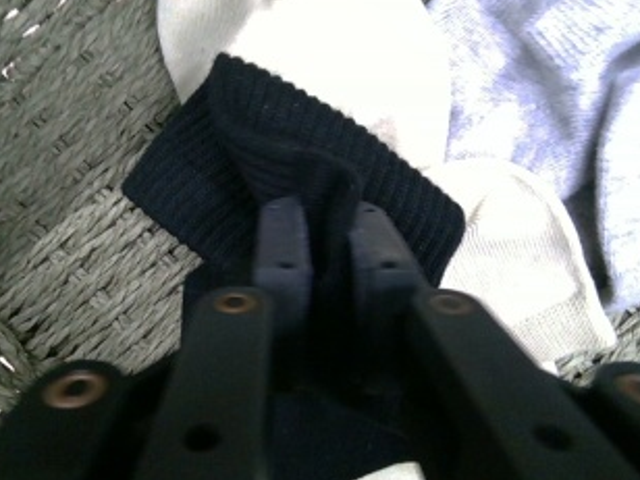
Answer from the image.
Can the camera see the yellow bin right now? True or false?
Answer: false
Locate a cream sock with one point.
Answer: (348, 50)
distance the surface at (541, 341) and the pale grey sock at (597, 123)
Round it. Use a full sentence.
Answer: Measured point to point, the surface at (541, 341) and the pale grey sock at (597, 123) are 0.06 m apart.
